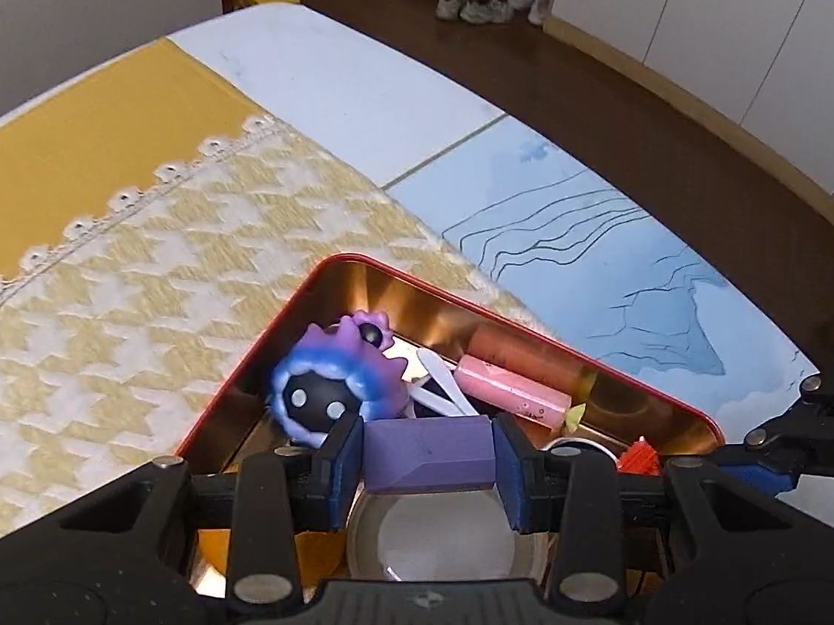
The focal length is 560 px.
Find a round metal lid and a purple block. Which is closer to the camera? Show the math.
Round metal lid: pixel (448, 540), depth ≈ 19.5 cm
Purple block: pixel (429, 451), depth ≈ 13.3 cm
Depths: 13.3 < 19.5
Closer to the camera: purple block
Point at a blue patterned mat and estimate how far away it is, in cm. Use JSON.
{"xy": [582, 244], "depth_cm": 33.1}
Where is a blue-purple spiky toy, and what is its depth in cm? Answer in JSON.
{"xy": [333, 377], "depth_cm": 19.7}
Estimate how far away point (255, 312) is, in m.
0.276
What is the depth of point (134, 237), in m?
0.293
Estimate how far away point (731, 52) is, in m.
1.458
